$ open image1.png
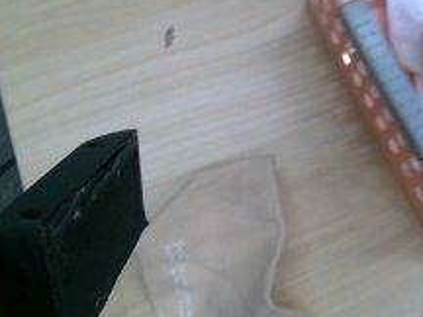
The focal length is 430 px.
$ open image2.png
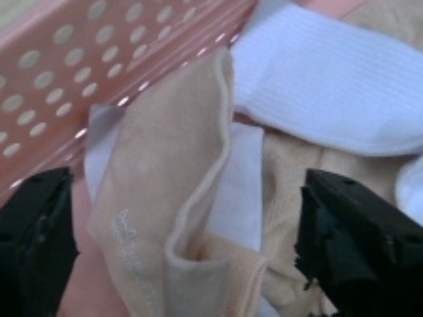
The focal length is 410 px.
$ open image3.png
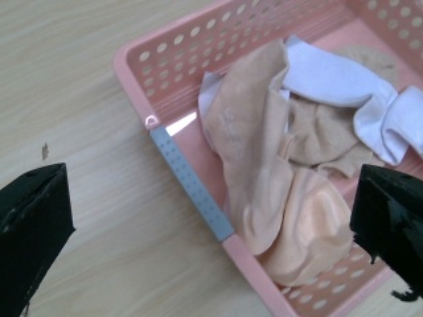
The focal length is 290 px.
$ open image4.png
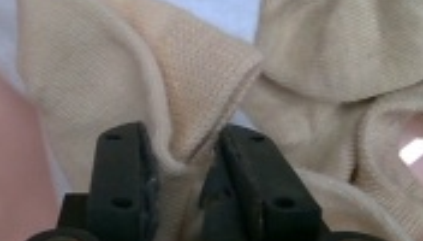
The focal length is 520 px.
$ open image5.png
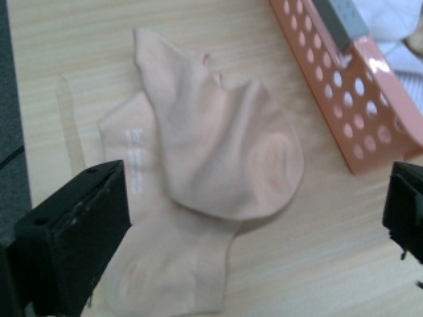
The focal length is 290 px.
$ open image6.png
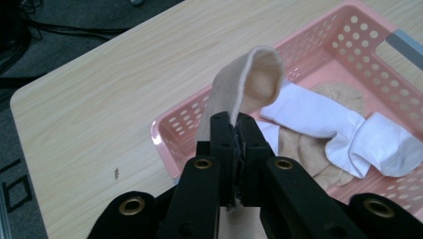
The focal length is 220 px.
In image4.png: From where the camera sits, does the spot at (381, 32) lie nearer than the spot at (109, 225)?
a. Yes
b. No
b.

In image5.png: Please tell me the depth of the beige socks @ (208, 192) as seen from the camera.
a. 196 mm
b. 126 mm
a.

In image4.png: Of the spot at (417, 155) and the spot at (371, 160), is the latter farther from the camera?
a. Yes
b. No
b.

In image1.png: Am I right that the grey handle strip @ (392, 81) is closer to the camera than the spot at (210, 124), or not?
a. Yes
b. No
a.

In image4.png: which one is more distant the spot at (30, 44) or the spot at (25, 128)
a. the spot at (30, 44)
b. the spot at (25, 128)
b.

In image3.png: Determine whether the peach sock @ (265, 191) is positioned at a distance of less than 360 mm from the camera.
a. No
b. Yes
b.

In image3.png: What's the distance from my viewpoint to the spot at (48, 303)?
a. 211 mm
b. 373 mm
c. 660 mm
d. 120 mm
a.

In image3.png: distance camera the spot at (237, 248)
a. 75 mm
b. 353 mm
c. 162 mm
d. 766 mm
c.

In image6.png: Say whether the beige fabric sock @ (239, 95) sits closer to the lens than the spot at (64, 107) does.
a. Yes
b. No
a.

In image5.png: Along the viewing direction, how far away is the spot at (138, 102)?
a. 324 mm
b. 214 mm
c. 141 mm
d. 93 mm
b.

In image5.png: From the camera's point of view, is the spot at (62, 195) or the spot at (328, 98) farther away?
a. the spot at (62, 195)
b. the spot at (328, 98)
b.

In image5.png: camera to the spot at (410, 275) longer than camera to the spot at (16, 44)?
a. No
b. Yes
a.

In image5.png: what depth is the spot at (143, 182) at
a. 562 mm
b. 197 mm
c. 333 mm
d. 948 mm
b.

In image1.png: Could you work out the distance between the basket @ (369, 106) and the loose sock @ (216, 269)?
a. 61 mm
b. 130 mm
b.

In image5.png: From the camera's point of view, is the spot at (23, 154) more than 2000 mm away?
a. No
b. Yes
a.

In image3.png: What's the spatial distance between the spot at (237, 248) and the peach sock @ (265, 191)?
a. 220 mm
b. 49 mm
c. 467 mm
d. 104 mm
b.

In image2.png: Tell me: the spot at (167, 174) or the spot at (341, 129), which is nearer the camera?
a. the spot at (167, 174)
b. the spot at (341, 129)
a.

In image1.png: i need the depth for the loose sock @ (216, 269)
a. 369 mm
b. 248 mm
b.

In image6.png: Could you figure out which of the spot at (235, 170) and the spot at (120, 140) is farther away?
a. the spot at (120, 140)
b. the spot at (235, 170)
a.

